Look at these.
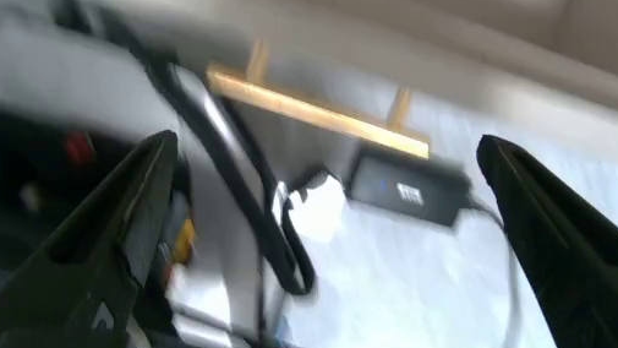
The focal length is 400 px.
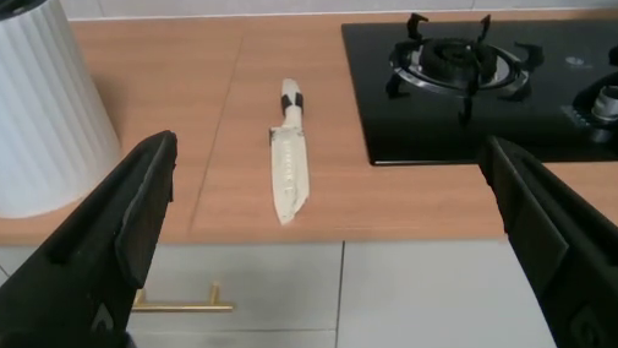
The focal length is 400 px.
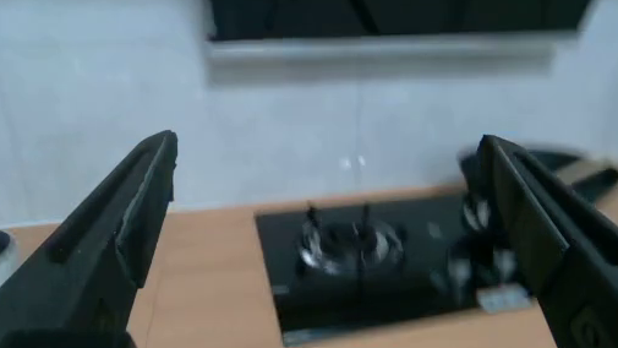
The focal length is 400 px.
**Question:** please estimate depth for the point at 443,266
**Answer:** roughly 0.763 m

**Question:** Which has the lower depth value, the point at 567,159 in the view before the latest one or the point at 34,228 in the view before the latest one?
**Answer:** the point at 34,228 in the view before the latest one

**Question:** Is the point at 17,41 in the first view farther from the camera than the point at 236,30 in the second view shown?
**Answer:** no

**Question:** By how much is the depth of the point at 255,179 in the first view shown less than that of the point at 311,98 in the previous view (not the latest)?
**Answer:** 0.086 m

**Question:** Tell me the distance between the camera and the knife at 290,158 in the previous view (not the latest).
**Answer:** roughly 0.480 m

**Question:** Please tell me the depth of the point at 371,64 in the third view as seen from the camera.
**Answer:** roughly 0.969 m

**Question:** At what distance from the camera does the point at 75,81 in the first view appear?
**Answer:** roughly 0.502 m

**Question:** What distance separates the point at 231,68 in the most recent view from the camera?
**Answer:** roughly 0.886 m

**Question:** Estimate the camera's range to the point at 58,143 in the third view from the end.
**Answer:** roughly 0.518 m

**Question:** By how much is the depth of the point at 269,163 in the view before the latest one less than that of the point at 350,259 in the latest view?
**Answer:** 0.277 m

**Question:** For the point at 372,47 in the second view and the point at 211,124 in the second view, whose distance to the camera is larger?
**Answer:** the point at 372,47 in the second view

